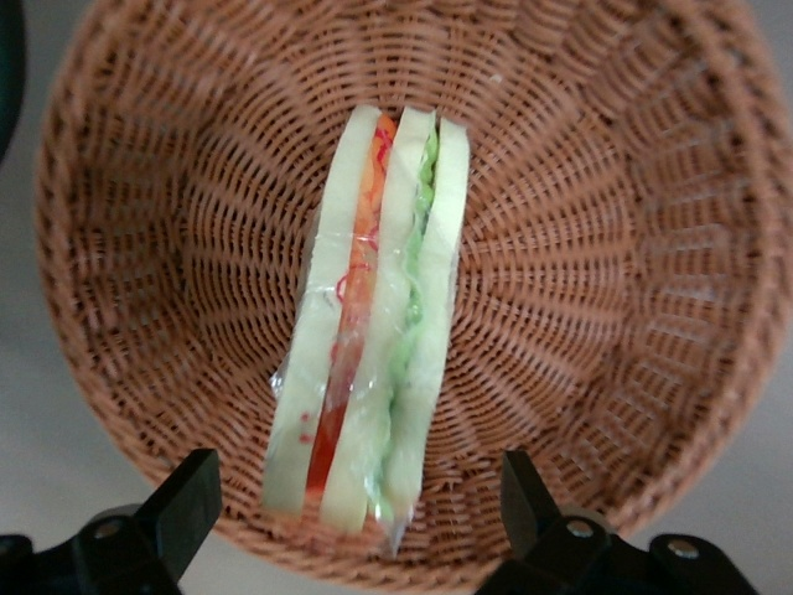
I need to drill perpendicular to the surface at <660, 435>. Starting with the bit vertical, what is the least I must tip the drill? about 63°
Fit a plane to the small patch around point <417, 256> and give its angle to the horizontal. about 44°
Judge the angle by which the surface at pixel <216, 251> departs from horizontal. about 5°
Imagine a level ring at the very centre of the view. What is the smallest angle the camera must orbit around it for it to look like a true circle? about 17°
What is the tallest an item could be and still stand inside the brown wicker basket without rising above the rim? about 1.7 inches
